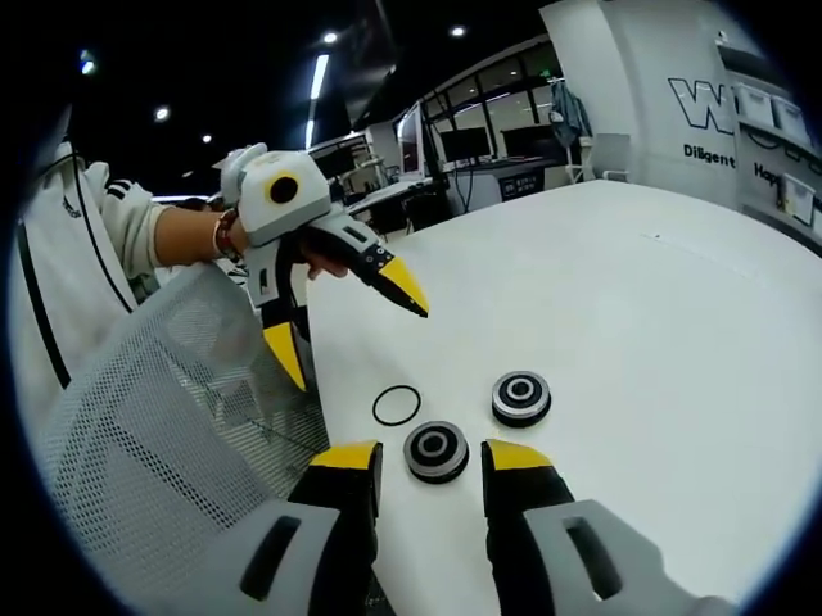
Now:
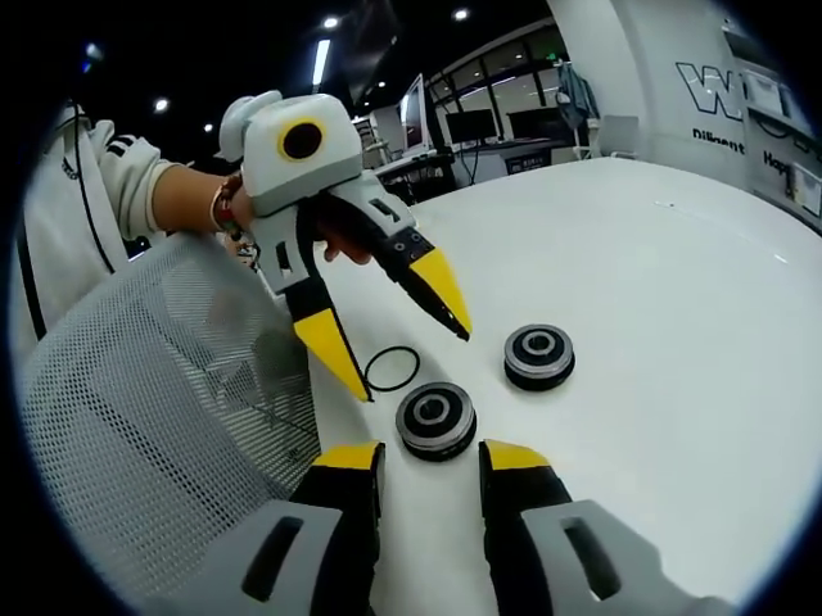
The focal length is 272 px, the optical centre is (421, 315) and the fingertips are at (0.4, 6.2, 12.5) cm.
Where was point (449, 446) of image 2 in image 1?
[447, 472]
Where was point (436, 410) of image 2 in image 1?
[436, 444]
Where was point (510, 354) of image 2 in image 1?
[496, 398]
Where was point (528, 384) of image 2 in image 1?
[512, 422]
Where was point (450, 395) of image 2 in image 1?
[447, 432]
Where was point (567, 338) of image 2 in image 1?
[544, 383]
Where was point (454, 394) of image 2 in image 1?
[450, 431]
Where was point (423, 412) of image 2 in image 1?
[426, 446]
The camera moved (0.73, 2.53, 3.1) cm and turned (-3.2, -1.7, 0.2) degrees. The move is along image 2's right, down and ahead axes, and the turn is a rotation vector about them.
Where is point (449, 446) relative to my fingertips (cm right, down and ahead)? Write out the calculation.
Same point in image 1: (447, 472)
Lens distortion: too large to triangulate
Depth by eye ≈ 12.0 cm
Right of the camera ≈ 1.3 cm
Down from the camera ≈ 6.3 cm
Offset = (right, down, depth) − fingertips = (1.3, 6.3, 12.0) − (0.4, 6.2, 12.5) = (0.9, 0.1, -0.5) cm
Would closing now pinch that exact spot? yes
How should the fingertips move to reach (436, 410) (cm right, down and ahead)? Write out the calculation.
Same point in image 1: (436, 444)
Lens distortion: too large to triangulate
Depth by eye ≈ 13.4 cm
Right of the camera ≈ 0.7 cm
Down from the camera ≈ 4.9 cm
Offset = (right, down, depth) − fingertips = (0.7, 4.9, 13.4) − (0.4, 6.2, 12.5) = (0.3, -1.3, 0.9) cm
Would closing now pinch that exact spot? maybe
